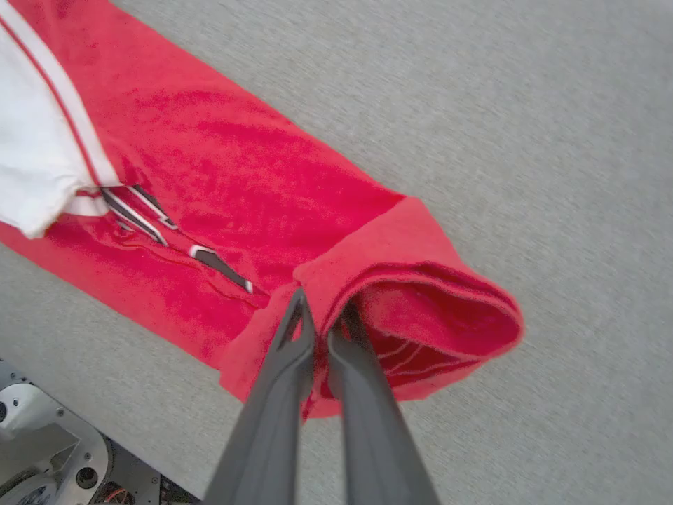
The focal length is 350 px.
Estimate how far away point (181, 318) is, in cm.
20.4
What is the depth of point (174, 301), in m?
0.20
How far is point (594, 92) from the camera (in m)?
0.23
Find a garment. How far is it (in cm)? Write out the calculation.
Location: (85, 144)
Opposite edges: (155, 332), (282, 116)
Apparent size = √((282 - 155)² + (332 - 116)²) = 251 px
Physical size ≈ 15.2 cm
Distance = focal length · physical size / apparent size = 350 · 15.2 / 251 = 21.2 cm
